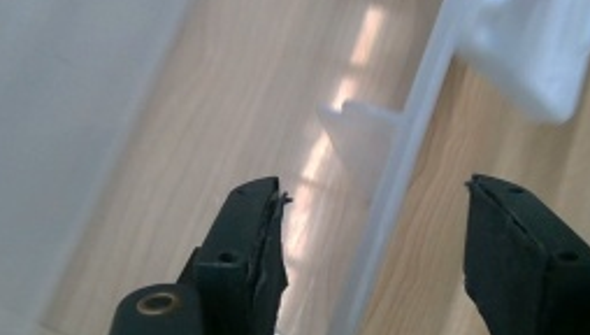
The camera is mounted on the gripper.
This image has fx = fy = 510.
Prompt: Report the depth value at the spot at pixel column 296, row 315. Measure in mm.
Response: 183 millimeters.

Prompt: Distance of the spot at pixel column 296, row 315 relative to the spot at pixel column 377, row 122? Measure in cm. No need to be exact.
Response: 8 centimeters.

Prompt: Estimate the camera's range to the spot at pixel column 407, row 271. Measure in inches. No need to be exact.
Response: 7 inches.

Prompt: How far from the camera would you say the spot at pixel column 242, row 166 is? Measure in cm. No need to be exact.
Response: 20 centimeters.

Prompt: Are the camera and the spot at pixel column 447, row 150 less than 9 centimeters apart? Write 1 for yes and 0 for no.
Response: 0

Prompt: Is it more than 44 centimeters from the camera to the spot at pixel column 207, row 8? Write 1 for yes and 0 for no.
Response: 0

